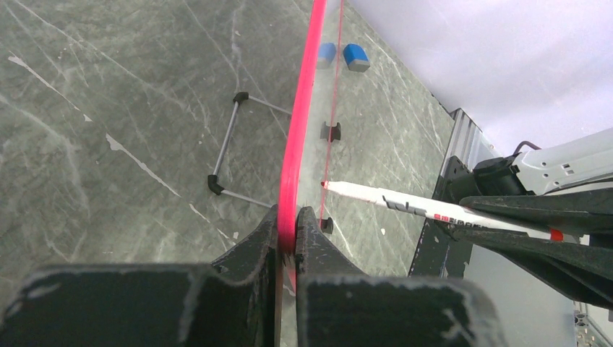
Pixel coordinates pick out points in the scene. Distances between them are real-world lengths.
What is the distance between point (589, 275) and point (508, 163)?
43.3cm

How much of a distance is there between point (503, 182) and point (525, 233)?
1.352 feet

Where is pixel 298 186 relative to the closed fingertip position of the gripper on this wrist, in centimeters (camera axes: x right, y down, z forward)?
(0.4, -1.4, -3.7)

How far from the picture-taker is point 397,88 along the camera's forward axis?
0.678 metres

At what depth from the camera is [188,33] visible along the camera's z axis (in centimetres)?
43.1

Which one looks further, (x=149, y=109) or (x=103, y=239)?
(x=149, y=109)

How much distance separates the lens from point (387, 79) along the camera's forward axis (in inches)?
26.41

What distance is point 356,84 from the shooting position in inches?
23.77

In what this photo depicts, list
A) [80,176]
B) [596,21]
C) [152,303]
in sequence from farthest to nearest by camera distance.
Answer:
1. [596,21]
2. [80,176]
3. [152,303]

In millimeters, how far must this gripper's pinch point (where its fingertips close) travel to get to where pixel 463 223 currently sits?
91

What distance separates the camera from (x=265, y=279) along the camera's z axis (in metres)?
0.068

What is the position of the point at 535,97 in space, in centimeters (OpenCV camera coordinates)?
(52.4, -17.9, 70.3)

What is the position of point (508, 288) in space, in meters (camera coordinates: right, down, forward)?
(0.413, 0.230, 0.628)

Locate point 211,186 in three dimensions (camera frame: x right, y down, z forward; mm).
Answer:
(-111, 13, 367)

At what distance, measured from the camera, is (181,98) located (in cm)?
39.0

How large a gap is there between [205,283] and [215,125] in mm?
389

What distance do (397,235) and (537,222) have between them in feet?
1.182

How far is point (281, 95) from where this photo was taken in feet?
1.590

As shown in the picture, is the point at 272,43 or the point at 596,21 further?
the point at 596,21

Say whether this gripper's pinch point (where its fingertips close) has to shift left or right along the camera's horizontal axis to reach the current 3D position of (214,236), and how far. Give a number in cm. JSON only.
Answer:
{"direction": "left", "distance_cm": 9.7}

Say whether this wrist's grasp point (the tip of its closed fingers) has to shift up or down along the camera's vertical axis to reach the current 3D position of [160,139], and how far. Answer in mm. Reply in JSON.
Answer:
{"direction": "up", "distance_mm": 59}

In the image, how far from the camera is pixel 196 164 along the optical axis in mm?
371

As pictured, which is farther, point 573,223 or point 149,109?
point 149,109

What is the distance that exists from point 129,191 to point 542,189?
56.5cm

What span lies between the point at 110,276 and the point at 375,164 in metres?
0.535

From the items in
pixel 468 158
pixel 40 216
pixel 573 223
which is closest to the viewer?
pixel 573 223

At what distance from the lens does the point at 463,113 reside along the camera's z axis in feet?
2.631
